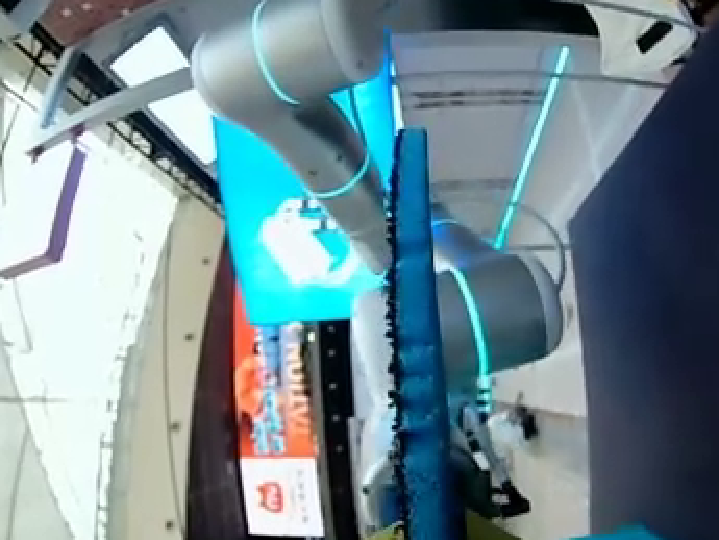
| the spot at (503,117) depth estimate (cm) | 392.7 |
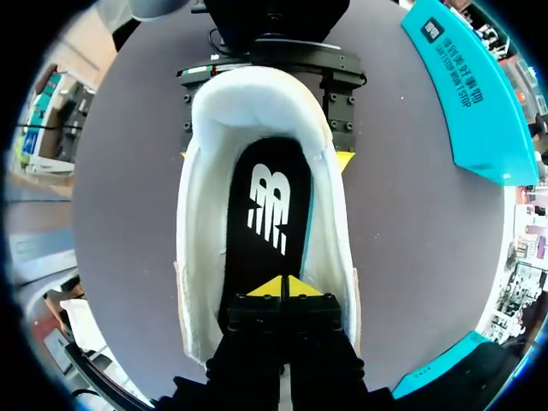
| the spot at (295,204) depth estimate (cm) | 11.2 |
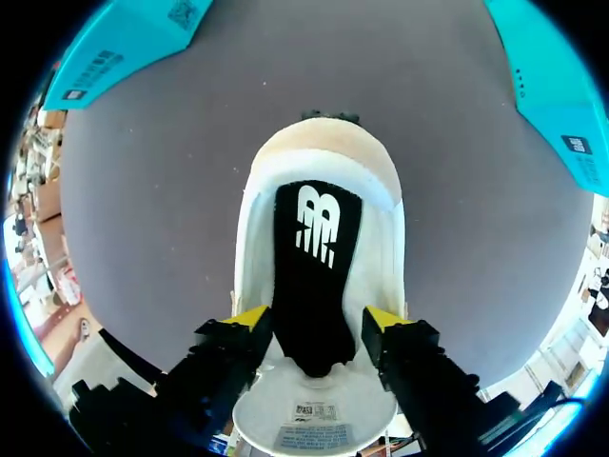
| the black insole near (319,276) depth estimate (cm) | 14.3 |
